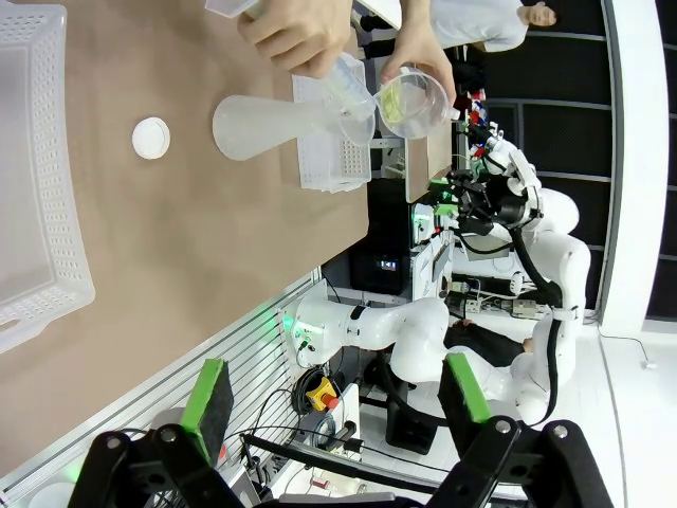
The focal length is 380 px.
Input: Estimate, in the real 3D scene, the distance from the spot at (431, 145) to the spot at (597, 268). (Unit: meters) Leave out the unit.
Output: 3.597
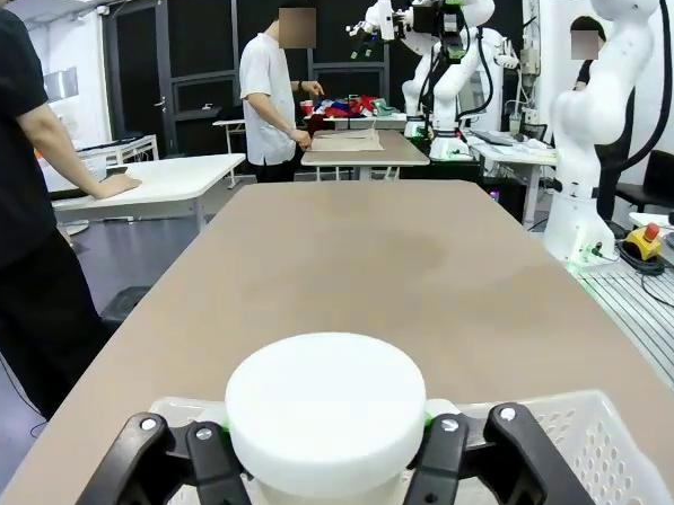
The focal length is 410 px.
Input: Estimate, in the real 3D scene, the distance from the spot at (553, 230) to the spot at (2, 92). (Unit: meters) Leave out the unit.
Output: 1.278
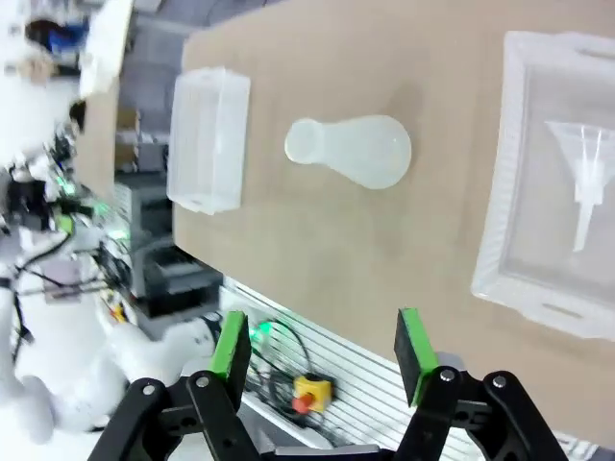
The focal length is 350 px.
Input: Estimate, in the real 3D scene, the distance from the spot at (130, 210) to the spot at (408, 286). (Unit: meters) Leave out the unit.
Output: 1.596
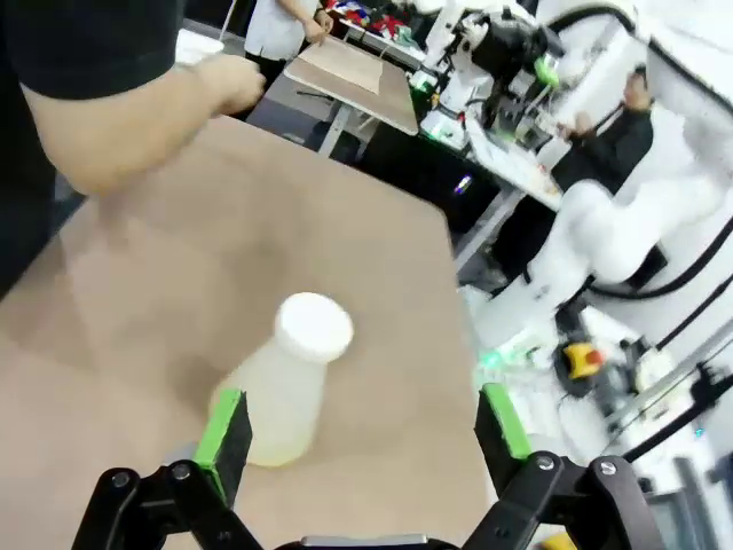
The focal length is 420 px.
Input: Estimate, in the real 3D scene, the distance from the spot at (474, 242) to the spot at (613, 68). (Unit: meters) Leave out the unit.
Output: 3.208
